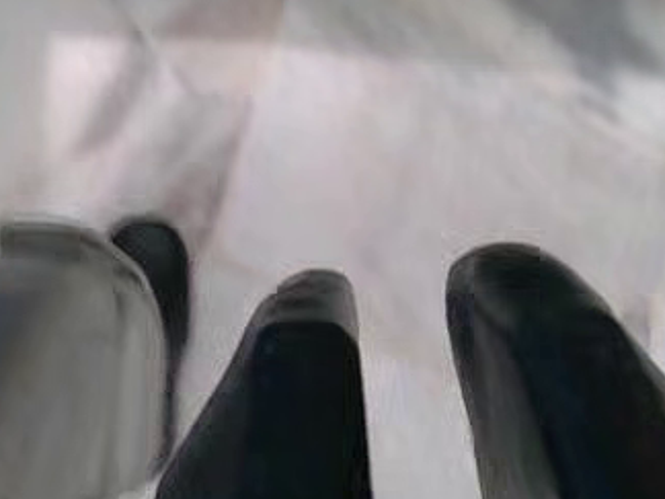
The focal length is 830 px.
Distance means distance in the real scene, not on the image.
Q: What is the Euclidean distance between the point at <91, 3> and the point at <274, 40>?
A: 13.9 centimetres
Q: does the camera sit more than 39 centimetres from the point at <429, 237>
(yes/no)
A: Yes
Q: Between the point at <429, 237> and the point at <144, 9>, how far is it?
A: 27.6 centimetres
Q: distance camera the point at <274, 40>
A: 61.6 centimetres
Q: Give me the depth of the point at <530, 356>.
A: 7.2 centimetres
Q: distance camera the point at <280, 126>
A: 62.2 centimetres
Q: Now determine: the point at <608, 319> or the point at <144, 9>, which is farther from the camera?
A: The point at <144, 9>
